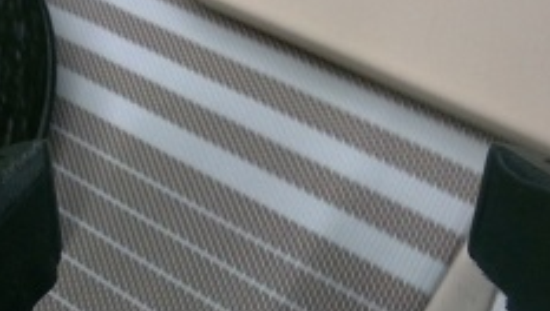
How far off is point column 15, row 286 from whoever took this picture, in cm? 8.0cm.
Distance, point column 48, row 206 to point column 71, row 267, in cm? 8.5cm.
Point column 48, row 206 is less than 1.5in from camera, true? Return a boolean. False
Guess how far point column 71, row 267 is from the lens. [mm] 170mm.
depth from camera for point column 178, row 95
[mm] 197mm.
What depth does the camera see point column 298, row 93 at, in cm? 19.5cm.
